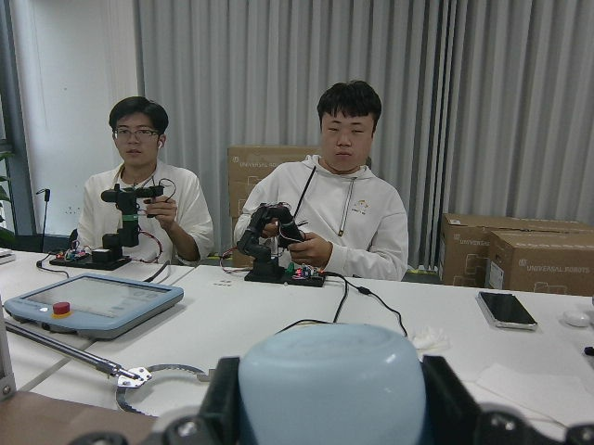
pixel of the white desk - (278, 314)
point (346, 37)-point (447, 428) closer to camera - Point (447, 428).
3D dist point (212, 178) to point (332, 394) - 346.6 cm.
